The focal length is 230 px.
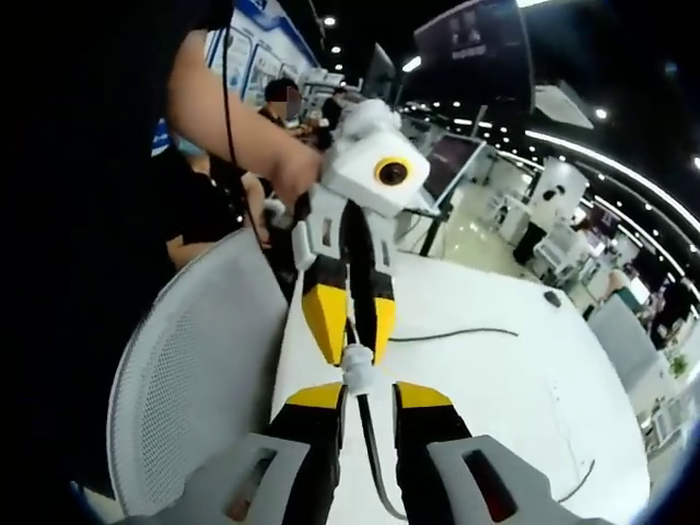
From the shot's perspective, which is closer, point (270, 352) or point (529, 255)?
point (270, 352)

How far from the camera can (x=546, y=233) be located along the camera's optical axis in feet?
7.47

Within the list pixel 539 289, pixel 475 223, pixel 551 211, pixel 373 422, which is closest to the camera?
pixel 373 422

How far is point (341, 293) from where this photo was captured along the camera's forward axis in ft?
0.47

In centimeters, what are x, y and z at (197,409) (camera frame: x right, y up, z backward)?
(-18.2, -15.6, -17.7)

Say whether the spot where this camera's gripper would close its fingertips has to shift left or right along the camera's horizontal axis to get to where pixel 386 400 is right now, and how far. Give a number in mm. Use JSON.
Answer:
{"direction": "right", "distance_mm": 36}

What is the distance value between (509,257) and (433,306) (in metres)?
3.23

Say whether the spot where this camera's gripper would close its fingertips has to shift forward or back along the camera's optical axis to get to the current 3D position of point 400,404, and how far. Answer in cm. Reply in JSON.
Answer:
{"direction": "back", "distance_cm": 4.3}

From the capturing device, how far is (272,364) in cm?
32.8

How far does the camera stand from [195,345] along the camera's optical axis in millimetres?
207

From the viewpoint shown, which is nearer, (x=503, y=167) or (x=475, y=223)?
(x=475, y=223)

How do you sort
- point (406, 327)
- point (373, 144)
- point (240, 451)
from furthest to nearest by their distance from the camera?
point (406, 327)
point (373, 144)
point (240, 451)

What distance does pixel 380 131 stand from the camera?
14.1cm

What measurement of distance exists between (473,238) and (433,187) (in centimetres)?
292.3

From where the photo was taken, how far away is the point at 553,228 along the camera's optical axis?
6.569ft

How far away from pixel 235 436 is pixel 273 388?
0.355 ft

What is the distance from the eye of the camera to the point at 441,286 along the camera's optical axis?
591mm

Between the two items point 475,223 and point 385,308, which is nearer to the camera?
point 385,308

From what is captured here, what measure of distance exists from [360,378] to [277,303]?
30.9 cm

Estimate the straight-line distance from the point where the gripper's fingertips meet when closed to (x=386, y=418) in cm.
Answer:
21.9

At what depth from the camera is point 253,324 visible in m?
0.32

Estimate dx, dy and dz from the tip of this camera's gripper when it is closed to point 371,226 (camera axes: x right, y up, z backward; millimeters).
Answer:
(5, 97, -55)

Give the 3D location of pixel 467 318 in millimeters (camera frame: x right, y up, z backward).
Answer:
(258, -114, -505)

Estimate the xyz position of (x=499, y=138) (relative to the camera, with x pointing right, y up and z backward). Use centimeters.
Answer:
(336.8, 320.7, -416.2)

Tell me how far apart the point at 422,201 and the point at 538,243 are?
9.379 ft

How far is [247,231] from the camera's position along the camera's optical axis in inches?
12.76

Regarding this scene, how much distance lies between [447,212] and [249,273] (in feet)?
2.15
